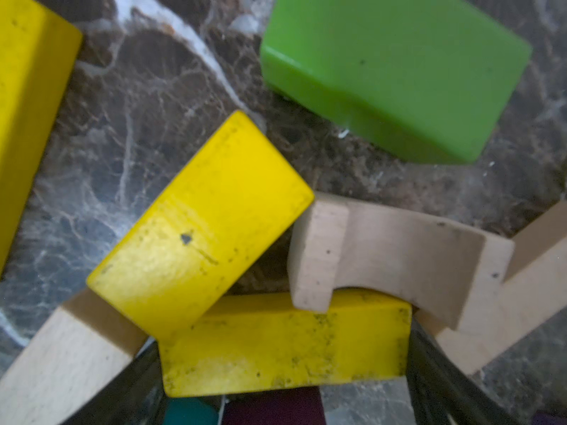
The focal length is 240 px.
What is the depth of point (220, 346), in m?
0.081
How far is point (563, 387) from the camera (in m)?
0.117
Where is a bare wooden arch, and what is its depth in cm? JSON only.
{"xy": [391, 258], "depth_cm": 8.5}
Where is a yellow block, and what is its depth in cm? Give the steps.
Location: (284, 346)
Endpoints: (159, 350), (409, 331)
Size in the image = sqrt((409 - 159)^2 + (350 - 331)^2) = 251 px
True size: about 8.6 cm
Depth = focal length * true size / size in the image = 240 * 8.6 / 251 = 8.2 cm
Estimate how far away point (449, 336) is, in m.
0.090
